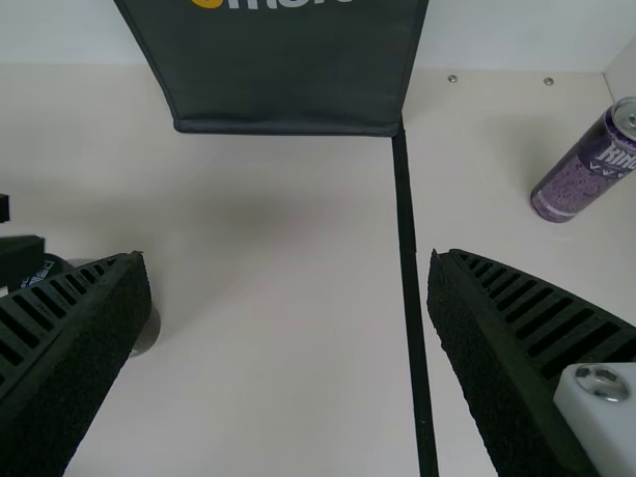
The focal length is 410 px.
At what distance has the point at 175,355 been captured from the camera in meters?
0.420

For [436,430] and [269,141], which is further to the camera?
[269,141]

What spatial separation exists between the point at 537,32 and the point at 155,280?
58.7cm

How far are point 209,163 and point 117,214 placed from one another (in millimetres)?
126

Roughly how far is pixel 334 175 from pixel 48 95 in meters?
0.420

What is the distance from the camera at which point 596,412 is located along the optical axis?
5.8cm

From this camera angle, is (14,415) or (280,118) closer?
(14,415)

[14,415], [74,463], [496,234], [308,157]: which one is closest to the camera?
[14,415]

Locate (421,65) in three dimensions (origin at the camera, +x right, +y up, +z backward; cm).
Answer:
(15.3, 25.5, -59.6)

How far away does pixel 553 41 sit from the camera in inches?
21.95

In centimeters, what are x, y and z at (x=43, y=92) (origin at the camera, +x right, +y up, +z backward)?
(-38.7, 20.5, -56.6)

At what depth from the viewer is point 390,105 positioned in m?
0.500

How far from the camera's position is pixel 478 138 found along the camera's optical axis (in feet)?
1.785

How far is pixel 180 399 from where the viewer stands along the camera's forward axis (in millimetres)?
402

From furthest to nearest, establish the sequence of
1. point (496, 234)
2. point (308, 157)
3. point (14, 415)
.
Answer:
point (308, 157), point (496, 234), point (14, 415)

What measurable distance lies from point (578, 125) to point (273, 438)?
0.558 meters

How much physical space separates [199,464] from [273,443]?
2.77 inches

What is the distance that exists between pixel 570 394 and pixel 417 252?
1.370 feet

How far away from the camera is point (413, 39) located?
0.415 m

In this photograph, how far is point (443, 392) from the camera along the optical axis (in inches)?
16.07

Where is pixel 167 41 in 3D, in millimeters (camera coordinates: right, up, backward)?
(-155, 203, -416)

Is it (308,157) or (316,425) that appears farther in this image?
(308,157)

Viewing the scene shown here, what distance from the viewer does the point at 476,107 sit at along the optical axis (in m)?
0.567
